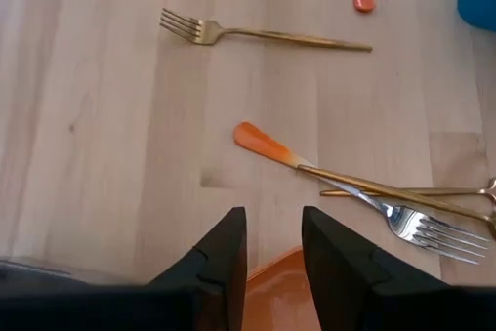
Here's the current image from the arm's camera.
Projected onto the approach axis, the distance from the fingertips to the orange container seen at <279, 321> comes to 8.4 cm.
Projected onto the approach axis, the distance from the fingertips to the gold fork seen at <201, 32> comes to 21.6 cm.
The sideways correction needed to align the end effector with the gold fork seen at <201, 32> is 4.6 cm to the left.
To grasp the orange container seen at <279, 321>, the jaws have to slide right.
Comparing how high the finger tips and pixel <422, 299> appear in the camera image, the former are higher.
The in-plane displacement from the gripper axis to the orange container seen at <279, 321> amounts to 1.8 cm to the right and 12.6 cm down.
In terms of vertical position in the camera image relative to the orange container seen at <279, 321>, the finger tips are further up.
